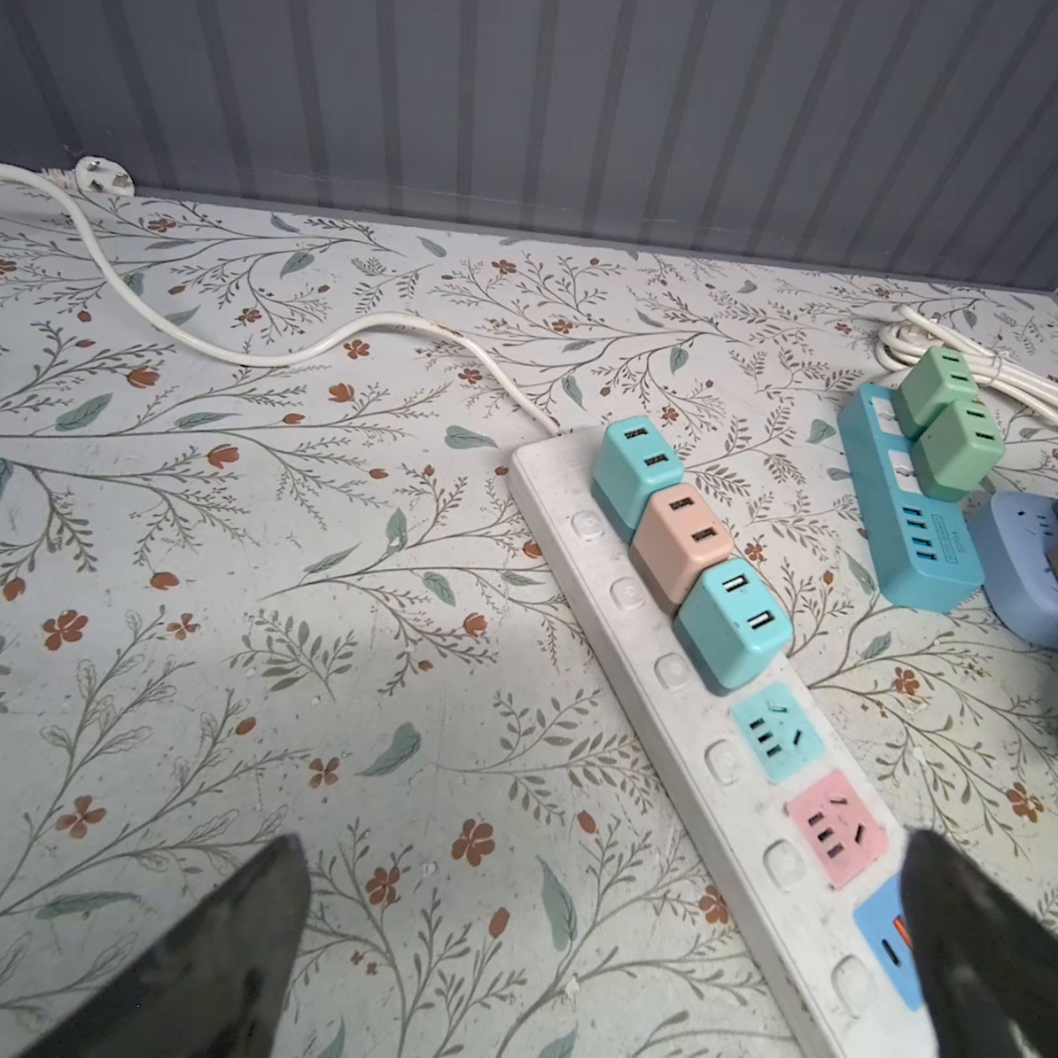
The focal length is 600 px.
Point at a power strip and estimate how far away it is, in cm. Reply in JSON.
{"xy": [836, 971], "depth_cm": 22.1}
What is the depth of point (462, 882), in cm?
23.8
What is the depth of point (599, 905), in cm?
24.3
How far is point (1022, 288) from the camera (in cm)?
70.7
